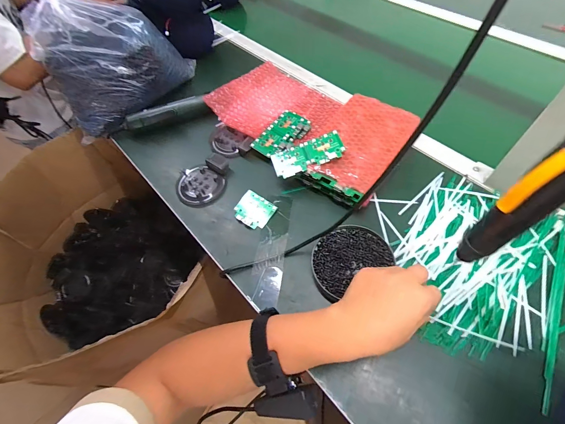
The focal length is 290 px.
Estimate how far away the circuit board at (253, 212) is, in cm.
47.3
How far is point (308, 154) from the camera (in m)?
0.468
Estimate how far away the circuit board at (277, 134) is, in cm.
54.4
